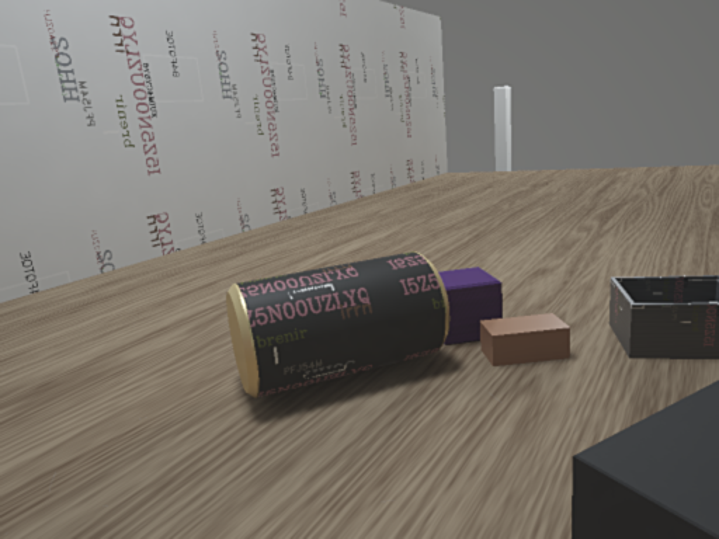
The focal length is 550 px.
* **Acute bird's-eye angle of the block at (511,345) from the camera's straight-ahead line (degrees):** 87
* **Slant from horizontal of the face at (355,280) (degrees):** 30
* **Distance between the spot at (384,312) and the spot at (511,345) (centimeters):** 8.2
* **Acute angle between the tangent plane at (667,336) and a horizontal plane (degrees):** 90
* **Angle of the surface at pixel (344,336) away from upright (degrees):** 4
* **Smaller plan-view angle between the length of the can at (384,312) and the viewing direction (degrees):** 70
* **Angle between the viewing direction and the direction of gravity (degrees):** 75
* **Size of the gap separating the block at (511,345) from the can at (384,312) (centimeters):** 2.4
